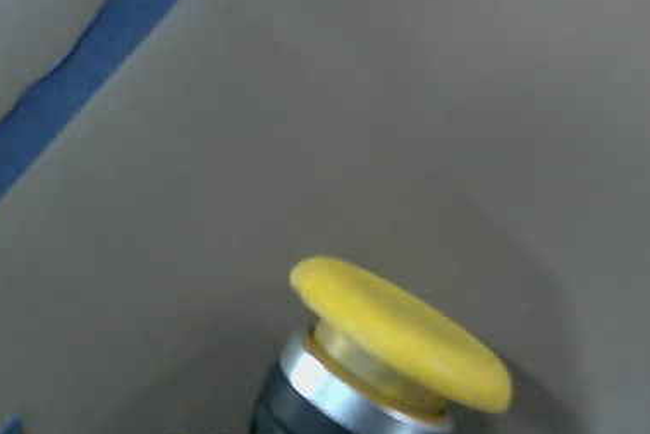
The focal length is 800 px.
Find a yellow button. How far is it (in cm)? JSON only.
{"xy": [382, 334], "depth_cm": 11.5}
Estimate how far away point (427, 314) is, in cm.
13.4
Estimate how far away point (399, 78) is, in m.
0.147
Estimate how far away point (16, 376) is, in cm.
15.0
